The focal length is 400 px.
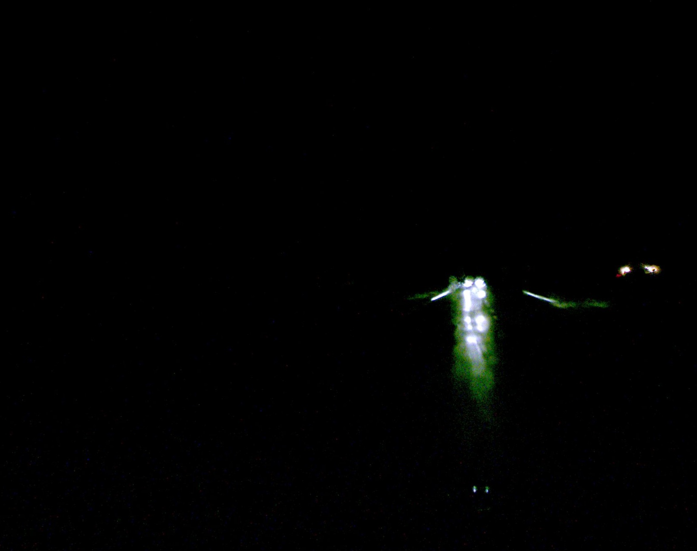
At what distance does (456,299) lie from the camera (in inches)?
1097

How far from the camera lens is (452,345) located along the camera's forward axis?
9.29m

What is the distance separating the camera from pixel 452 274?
7086cm

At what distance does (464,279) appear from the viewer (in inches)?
2888

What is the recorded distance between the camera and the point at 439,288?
46.1 m

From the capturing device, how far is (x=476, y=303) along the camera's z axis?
2375cm

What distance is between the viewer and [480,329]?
39.5ft
